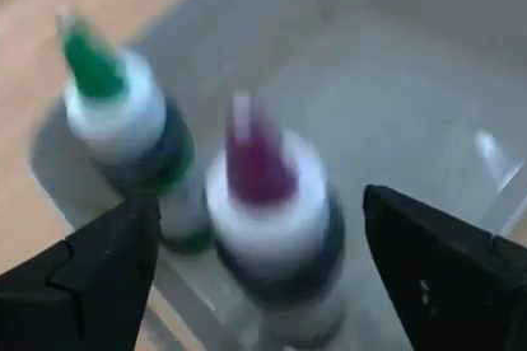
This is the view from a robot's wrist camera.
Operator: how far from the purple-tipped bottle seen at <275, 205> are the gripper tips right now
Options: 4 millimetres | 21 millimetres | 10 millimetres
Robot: 21 millimetres
